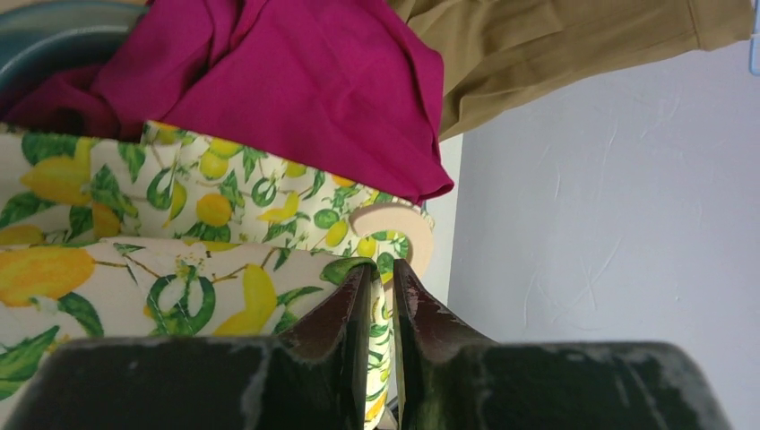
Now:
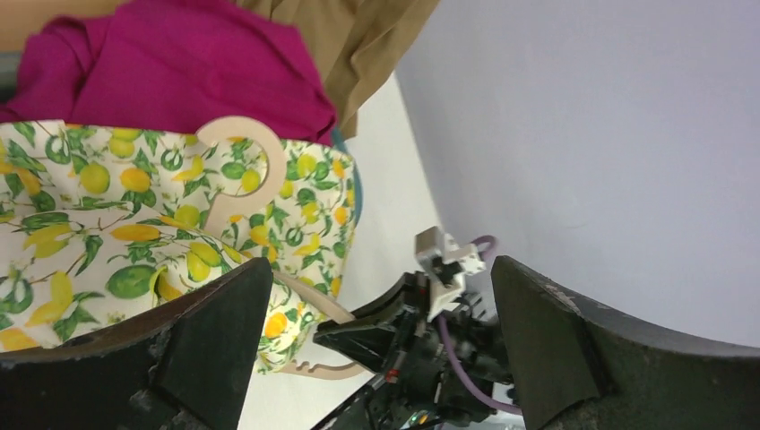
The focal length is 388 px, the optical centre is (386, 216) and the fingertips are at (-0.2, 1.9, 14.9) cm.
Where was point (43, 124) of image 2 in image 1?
[159, 150]
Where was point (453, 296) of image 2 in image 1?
out of view
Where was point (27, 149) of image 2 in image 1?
[122, 181]
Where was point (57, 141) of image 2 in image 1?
[166, 177]
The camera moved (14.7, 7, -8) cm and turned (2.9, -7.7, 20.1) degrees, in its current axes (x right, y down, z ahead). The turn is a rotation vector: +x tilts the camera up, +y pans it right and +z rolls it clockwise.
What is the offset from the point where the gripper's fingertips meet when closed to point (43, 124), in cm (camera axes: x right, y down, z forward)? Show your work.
In image 1: (159, 150)
Lens distortion: small
Without the rotation = (159, 150) rotated by (-2.9, 7.7, -20.1) degrees = (219, 241)
Parallax in x = 219 - 43 = 176 px
Pixels from centre = 219 - 386 = -167 px
Depth = (focal length * move right - pixels from centre * move ahead) / parallax = (388 * 14.7 - (-167) * (-8)) / 176 = (5703.6 - 1336) / 176 = 4367.6 / 176 = 24.8 cm
Right of the camera ~ -22.2 cm
Down from the camera ~ -6.0 cm
Offset = (right, down, depth) - fingertips = (-22.2, -6.0, 24.8) - (-0.2, 1.9, 14.9) = (-22.0, -7.9, 9.9) cm
Between the fingers? no
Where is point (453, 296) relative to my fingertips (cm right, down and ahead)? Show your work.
In image 1: out of view, so can't triangulate
Depth by eye ~ 34.4 cm
Right of the camera = (x - centre x) * depth / focal length = (453 - 386) * 34.4 / 388 = 5.9 cm
Down from the camera = (y - centre y) * depth / focal length = (296 - 216) * 34.4 / 388 = 7.1 cm
Offset = (right, down, depth) - fingertips = (5.9, 7.1, 34.4) - (-0.2, 1.9, 14.9) = (6.1, 5.2, 19.5) cm
Between the fingers? no
